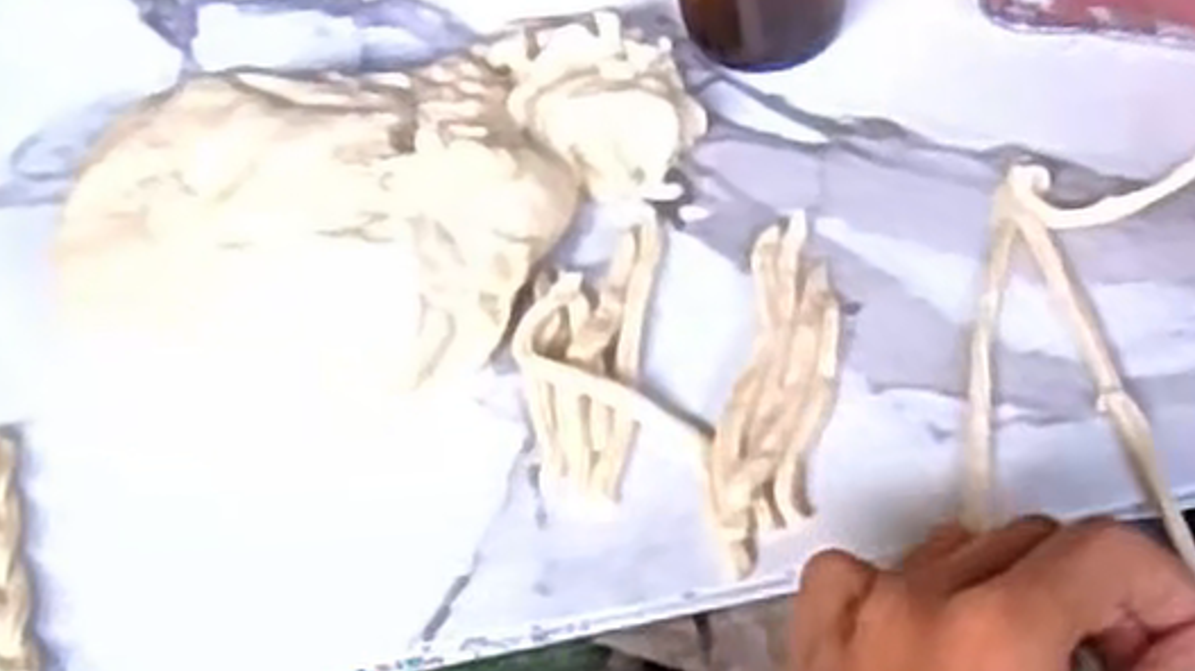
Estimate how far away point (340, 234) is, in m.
0.460
